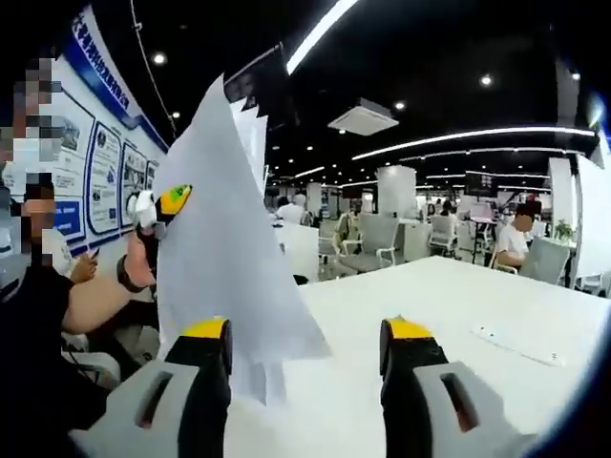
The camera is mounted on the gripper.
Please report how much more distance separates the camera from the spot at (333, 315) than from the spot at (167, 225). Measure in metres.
0.22
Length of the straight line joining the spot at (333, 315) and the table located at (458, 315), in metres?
0.32
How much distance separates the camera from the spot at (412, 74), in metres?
1.80
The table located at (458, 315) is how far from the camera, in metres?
0.36
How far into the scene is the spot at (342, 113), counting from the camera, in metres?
2.84
